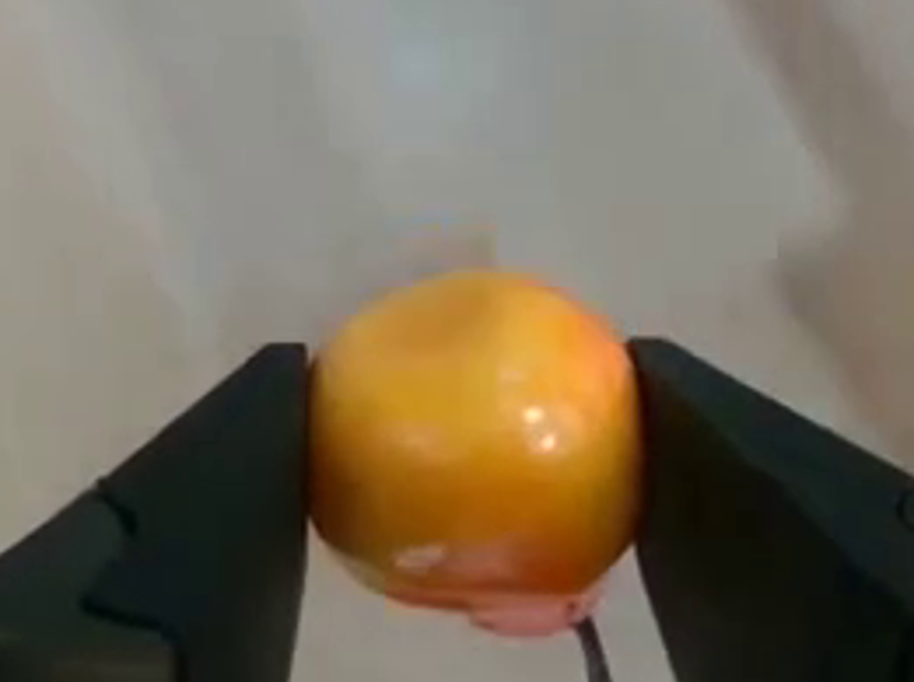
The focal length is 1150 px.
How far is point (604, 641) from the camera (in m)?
0.152
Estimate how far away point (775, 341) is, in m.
0.146
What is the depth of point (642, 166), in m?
0.149
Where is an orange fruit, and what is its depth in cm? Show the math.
Pixel: (474, 424)
Opposite edges: (467, 614), (483, 271)
Span in the image = √((483 - 467)² + (614 - 271)²) = 343 px
True span ≈ 3.0 cm
Distance from the camera = focal length × true span / span in the image = 1150 × 3.0 / 343 = 10.1 cm
